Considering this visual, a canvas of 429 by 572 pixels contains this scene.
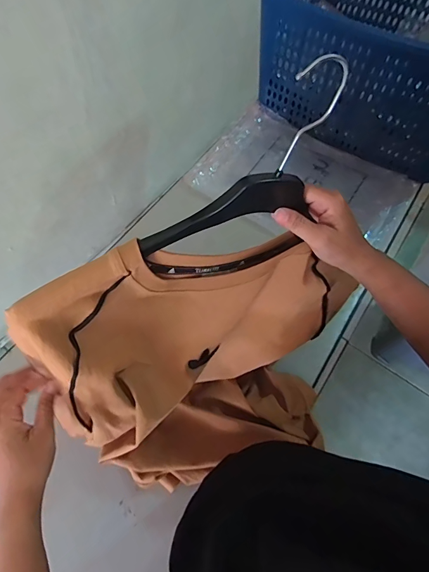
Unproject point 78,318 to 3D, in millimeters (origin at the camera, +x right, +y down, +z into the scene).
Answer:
(-126, 29, 336)

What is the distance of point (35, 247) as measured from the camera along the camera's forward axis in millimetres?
1183

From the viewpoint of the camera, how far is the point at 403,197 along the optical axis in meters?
0.825

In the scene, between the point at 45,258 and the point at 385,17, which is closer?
the point at 385,17

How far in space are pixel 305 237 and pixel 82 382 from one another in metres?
0.256

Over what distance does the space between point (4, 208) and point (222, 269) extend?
2.766ft

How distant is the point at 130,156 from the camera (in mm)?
1315

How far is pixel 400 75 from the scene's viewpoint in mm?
661

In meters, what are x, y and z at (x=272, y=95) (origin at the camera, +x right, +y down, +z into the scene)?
(0.132, -0.446, 0.851)

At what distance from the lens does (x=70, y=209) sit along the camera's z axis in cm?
123.2

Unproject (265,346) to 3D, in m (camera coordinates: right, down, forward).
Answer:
(0.069, 0.084, 0.542)

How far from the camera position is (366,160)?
86.3 centimetres

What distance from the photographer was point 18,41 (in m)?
0.757

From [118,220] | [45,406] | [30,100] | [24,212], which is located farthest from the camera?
[118,220]

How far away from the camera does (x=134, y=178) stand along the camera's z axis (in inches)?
55.46

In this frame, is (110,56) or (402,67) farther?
(110,56)

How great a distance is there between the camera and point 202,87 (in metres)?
1.470

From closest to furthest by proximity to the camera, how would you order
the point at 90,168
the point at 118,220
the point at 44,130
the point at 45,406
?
1. the point at 45,406
2. the point at 44,130
3. the point at 90,168
4. the point at 118,220

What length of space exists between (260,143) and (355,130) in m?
0.205

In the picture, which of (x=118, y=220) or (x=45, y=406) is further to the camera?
(x=118, y=220)

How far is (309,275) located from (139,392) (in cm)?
23.8

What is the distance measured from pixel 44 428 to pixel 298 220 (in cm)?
32.7

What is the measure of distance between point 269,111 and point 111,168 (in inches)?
25.22
